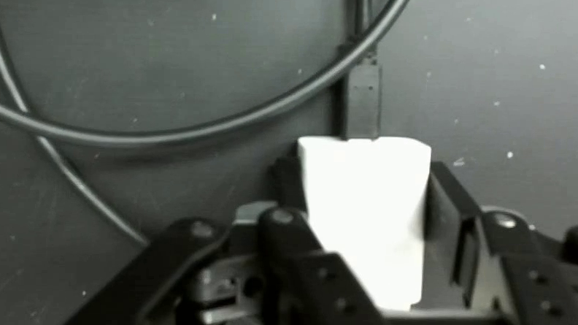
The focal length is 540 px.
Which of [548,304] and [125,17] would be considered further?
[125,17]

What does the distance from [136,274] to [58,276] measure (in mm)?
94

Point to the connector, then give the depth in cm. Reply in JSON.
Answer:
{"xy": [363, 103], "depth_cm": 17.1}

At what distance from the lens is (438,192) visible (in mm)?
152

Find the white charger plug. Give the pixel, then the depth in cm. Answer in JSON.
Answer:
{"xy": [367, 213], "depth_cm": 16.0}

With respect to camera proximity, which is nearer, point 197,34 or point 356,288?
point 356,288

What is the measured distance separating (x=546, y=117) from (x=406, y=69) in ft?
0.168

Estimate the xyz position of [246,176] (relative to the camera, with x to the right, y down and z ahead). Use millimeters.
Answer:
(-14, 5, 179)

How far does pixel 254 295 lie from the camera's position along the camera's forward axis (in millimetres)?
121

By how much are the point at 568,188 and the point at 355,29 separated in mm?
93

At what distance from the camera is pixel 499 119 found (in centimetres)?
18.2

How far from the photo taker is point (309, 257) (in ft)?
0.340

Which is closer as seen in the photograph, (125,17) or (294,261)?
(294,261)

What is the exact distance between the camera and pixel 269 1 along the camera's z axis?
6.62 inches

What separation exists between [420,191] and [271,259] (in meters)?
0.065

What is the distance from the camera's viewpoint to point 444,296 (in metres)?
0.194

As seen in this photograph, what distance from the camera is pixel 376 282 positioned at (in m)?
0.164

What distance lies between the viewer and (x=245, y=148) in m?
0.177

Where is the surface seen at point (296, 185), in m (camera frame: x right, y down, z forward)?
(0.002, 0.006, 0.146)
